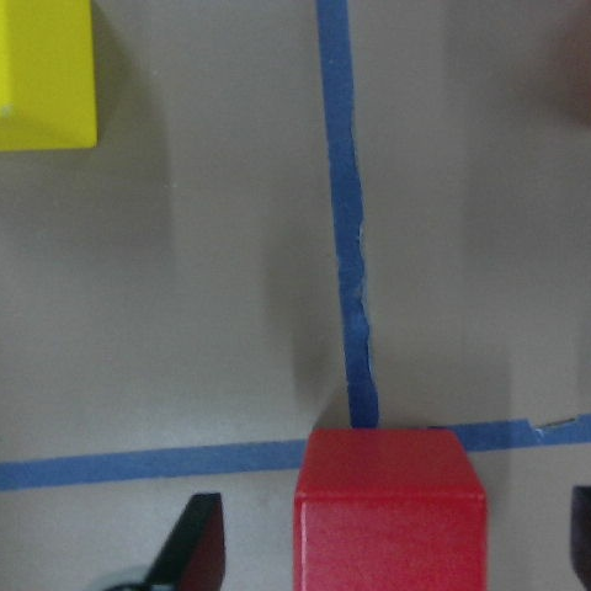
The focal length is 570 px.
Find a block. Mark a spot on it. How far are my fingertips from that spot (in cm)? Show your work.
Where the fingertips would meet: at (394, 505), depth ~ 16.0 cm
Block: at (390, 501), depth ~ 14.3 cm
Forward = object depth - fingertip depth = 14.3 - 16.0 = -1.7 cm
Right of the fingertips ~ -0.2 cm
Down from the fingertips ~ -0.7 cm
Distance = sqrt(forward**2 + right**2 + down**2) = sqrt((-1.7)**2 + (-0.2)**2 + (-0.7)**2) = 1.8 cm
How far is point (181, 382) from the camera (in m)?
0.190
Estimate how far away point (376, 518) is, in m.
0.143
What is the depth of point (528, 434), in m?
0.190
